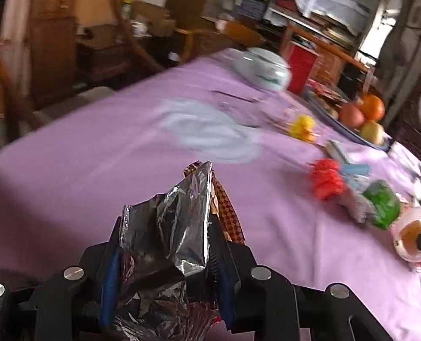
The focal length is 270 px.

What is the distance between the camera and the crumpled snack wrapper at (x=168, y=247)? 93 mm
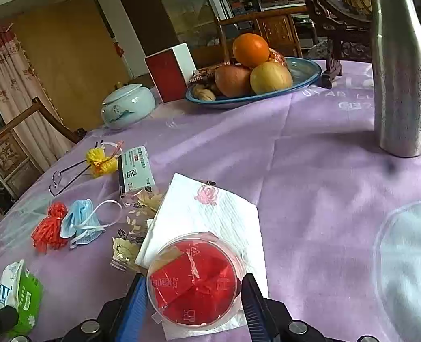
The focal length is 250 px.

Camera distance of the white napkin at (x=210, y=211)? 179 mm
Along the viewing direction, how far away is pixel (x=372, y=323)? 110 mm
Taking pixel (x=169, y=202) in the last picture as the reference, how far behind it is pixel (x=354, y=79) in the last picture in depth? 277 mm
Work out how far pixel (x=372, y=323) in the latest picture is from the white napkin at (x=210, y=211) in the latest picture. 139 mm
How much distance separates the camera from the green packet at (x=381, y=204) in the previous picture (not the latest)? 333 mm
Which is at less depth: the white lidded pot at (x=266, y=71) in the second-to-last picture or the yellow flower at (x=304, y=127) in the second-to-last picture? the yellow flower
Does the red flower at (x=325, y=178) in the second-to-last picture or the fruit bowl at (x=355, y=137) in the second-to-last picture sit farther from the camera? the fruit bowl
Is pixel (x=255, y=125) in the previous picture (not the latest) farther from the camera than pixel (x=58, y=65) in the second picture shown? no
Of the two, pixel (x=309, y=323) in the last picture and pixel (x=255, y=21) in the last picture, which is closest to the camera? pixel (x=309, y=323) in the last picture
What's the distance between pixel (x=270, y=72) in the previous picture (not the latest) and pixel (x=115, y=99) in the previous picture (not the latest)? 405 mm
